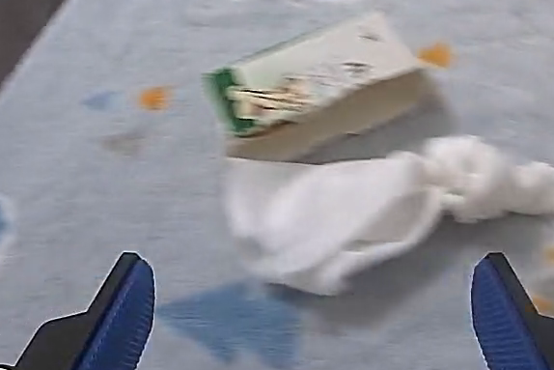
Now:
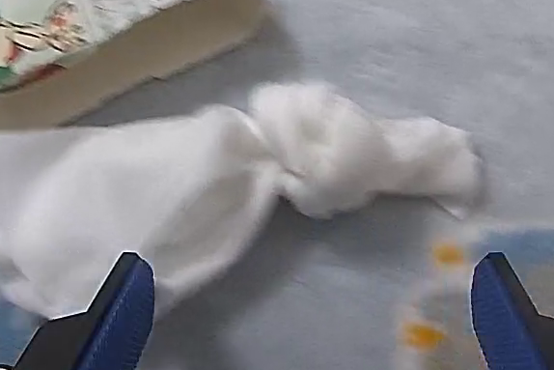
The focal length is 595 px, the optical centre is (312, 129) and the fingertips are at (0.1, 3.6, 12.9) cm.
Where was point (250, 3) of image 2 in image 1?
[419, 83]
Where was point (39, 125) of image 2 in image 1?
[274, 159]
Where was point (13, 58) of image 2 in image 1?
[257, 114]
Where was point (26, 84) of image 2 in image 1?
[267, 132]
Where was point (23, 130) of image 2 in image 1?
[264, 162]
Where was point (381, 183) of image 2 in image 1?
[511, 203]
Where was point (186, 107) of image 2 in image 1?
[376, 153]
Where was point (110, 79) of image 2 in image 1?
[322, 133]
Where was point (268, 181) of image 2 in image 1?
[438, 198]
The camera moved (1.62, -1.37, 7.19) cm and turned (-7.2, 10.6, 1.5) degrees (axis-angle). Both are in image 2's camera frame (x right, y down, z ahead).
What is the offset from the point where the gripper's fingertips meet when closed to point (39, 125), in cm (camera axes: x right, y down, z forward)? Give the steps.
Same point in image 1: (274, 159)
Lens distortion: too large to triangulate
Depth: about 15.1 cm
Right of the camera: about -7.5 cm
Down from the camera: about -0.1 cm
Offset = (right, down, depth) - fingertips = (-7.5, -0.1, 15.1) - (0.1, 3.6, 12.9) = (-7.6, -3.7, 2.2) cm
Between the fingers? no
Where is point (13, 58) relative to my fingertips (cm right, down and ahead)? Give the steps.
Same point in image 1: (257, 114)
Lens distortion: too large to triangulate
Depth: about 13.9 cm
Right of the camera: about -7.7 cm
Down from the camera: about -1.8 cm
Offset = (right, down, depth) - fingertips = (-7.7, -1.8, 13.9) - (0.1, 3.6, 12.9) = (-7.8, -5.4, 1.0) cm
Between the fingers? no
